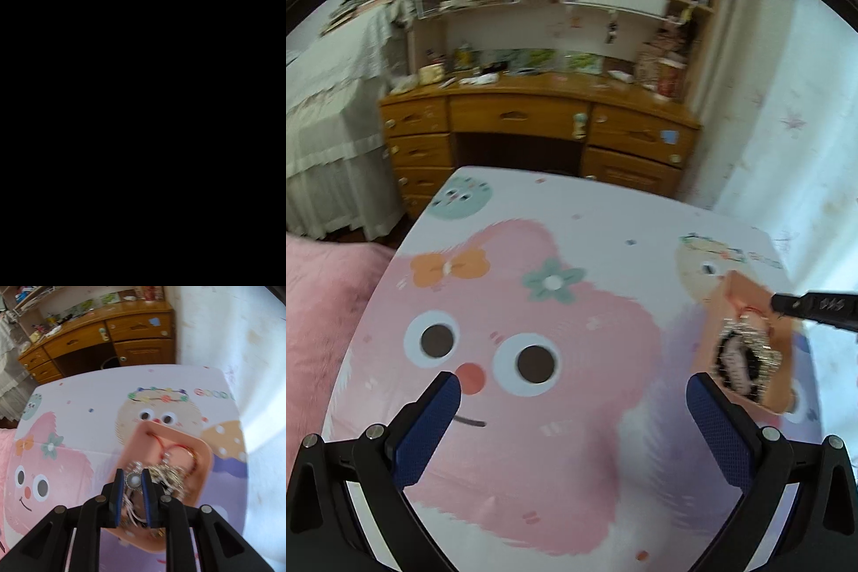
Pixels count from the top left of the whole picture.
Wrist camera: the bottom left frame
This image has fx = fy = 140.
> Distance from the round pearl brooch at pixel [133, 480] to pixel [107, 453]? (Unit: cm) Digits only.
13.7
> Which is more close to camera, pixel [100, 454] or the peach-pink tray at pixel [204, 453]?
peach-pink tray at pixel [204, 453]
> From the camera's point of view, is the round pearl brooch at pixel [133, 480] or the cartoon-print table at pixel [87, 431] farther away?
cartoon-print table
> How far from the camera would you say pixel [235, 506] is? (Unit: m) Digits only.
0.169
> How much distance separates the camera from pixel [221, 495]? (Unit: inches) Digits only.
7.3
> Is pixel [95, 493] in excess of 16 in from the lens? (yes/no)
No
